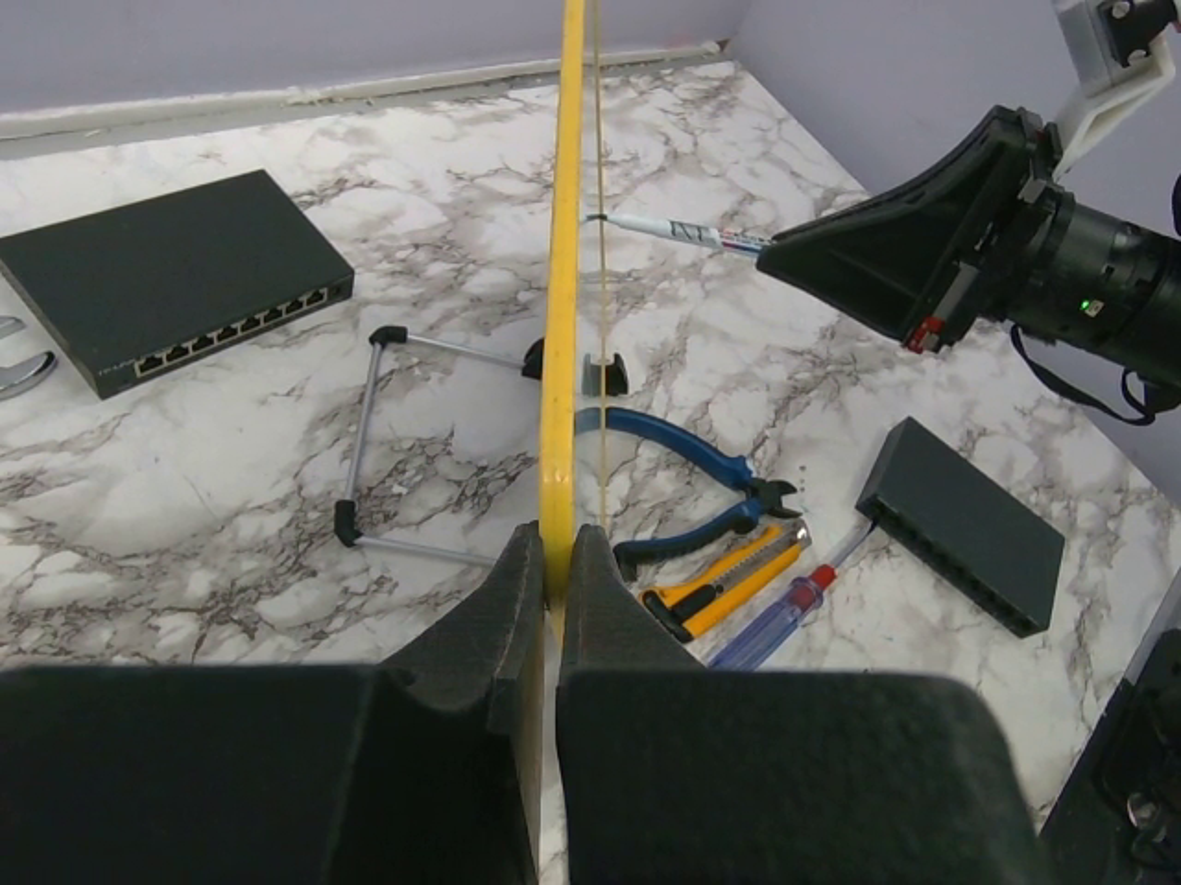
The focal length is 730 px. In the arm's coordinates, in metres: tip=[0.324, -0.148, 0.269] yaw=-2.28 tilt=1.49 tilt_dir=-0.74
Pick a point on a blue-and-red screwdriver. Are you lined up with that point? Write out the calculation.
Blue-and-red screwdriver: at (768, 631)
Going straight down, the gripper lands at: (563, 543)
Offset right in the picture ≈ 0.201 m
Offset up in the picture ≈ 0.091 m, ignoring height (the point only appears below the landing spot because of the viewpoint)
Picture right, in the arm's axes = (cos(yaw), sin(yaw)) = (cos(-2.28), sin(-2.28)) = (-0.651, -0.759)
Picture up, in the arm's axes = (-sin(yaw), cos(yaw)) = (0.759, -0.651)
Move = offset right · picture right + offset up · picture up = 0.201 · (-0.651, -0.759) + 0.091 · (0.759, -0.651) = (-0.062, -0.212) m
Goal = tip + move = (0.324, -0.148) + (-0.062, -0.212) = (0.262, -0.360) m
Length of the move = √((-0.062)² + (-0.212)²) = 0.221 m
Lined up (within 0.02 m)? 0.221 ≥ 0.02, so no
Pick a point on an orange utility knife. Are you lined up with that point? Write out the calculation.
Orange utility knife: at (691, 607)
Going straight down, the gripper lands at: (563, 543)
Offset right in the picture ≈ 0.148 m
Offset up in the picture ≈ 0.098 m, ignoring height (the point only appears below the landing spot because of the viewpoint)
Picture right, in the arm's axes = (cos(yaw), sin(yaw)) = (cos(-2.28), sin(-2.28)) = (-0.651, -0.759)
Picture up, in the arm's axes = (-sin(yaw), cos(yaw)) = (0.759, -0.651)
Move = offset right · picture right + offset up · picture up = 0.148 · (-0.651, -0.759) + 0.098 · (0.759, -0.651) = (-0.022, -0.176) m
Goal = tip + move = (0.324, -0.148) + (-0.022, -0.176) = (0.302, -0.324) m
Length of the move = √((-0.022)² + (-0.176)²) = 0.177 m
Lined up (within 0.02 m)? 0.177 ≥ 0.02, so no
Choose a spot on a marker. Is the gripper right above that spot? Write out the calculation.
Marker: at (761, 244)
Going straight down, the gripper lands at: (563, 543)
Offset right in the picture ≈ 0.123 m
Offset up in the picture ≈ 0.230 m
Picture right, in the arm's axes = (cos(yaw), sin(yaw)) = (cos(-2.28), sin(-2.28)) = (-0.651, -0.759)
Picture up, in the arm's axes = (-sin(yaw), cos(yaw)) = (0.759, -0.651)
Move = offset right · picture right + offset up · picture up = 0.123 · (-0.651, -0.759) + 0.230 · (0.759, -0.651) = (0.094, -0.243) m
Goal = tip + move = (0.324, -0.148) + (0.094, -0.243) = (0.418, -0.391) m
Length of the move = √(0.094² + (-0.243)²) = 0.261 m
Lined up (within 0.02 m)? 0.261 ≥ 0.02, so no
